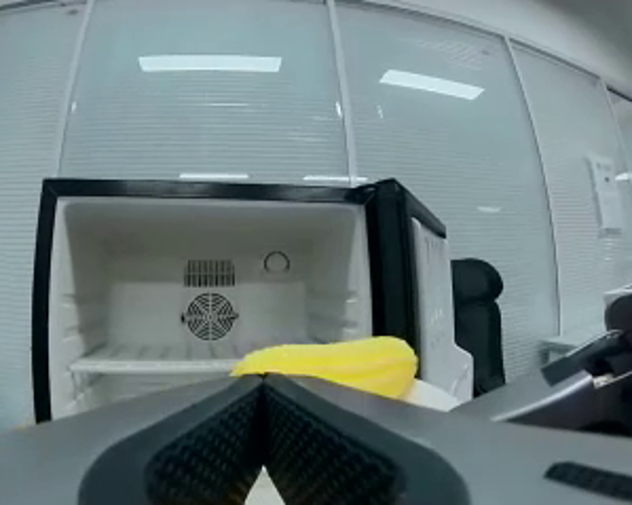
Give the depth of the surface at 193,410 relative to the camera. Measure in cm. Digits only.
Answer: 8.1
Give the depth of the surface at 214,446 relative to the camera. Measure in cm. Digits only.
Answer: 8.0
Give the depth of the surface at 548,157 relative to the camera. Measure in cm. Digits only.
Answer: 149.9
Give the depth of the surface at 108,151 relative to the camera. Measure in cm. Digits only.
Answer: 90.1
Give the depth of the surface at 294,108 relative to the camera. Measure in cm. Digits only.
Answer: 110.7
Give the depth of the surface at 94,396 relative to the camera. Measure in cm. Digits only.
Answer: 36.2
